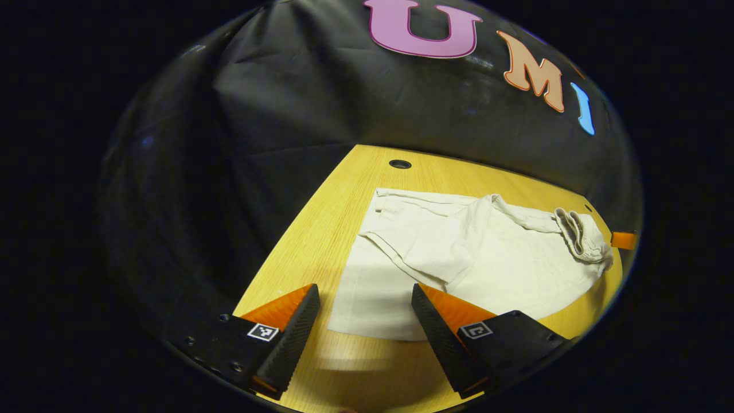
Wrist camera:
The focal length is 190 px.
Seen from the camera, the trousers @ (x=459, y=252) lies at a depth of 18.9 centimeters.
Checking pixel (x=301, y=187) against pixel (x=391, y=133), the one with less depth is pixel (x=391, y=133).
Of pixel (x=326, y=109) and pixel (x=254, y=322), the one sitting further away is pixel (x=326, y=109).
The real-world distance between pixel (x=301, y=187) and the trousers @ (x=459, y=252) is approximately 49.0 centimeters.
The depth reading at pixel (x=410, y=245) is 20.4 centimeters.
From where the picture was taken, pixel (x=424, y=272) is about 17.2 centimeters away.
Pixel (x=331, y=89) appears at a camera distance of 37.3 centimeters.
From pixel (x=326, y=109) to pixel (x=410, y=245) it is 43.9 centimeters.
